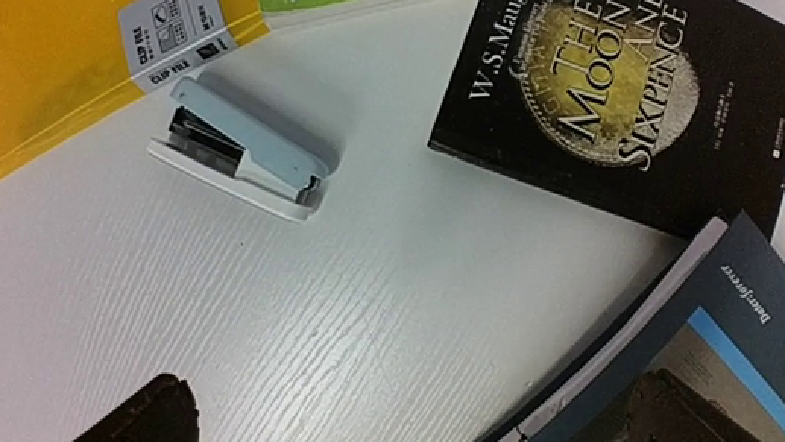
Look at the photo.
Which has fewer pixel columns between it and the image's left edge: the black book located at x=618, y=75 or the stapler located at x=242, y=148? The stapler
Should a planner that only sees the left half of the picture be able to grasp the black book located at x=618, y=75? No
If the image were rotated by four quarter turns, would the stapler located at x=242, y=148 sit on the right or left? Left
